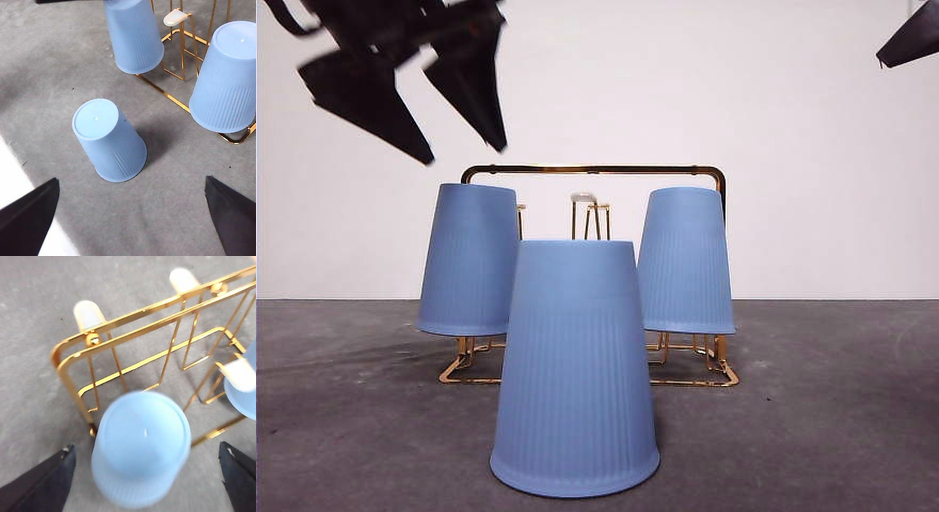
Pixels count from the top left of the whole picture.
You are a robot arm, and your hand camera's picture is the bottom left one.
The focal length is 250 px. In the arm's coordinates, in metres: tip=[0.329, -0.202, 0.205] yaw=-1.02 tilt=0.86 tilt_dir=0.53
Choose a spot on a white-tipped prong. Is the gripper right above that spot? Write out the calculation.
White-tipped prong: pixel (238, 376)
Spot straight below the gripper: (149, 463)
Gap right in the image ≈ 0.064 m
Gap up in the image ≈ 0.060 m
Image right, in the arm's axes = (cos(yaw), sin(yaw)) = (cos(-1.02), sin(-1.02)) = (0.523, -0.852)
Image up, in the arm's axes = (-sin(yaw), cos(yaw)) = (0.852, 0.523)
Move = gap right * image right + gap up * image up = 0.064 * (0.523, -0.852) + 0.060 * (0.852, 0.523) = (0.085, -0.023) m
Target = tip + move = (0.329, -0.202) + (0.085, -0.023) = (0.414, -0.225) m
Distance to move = sqrt(0.085^2 + (-0.023)^2) = 0.088 m
Lined up (within 0.02 m)? 0.088 >= 0.02, so no
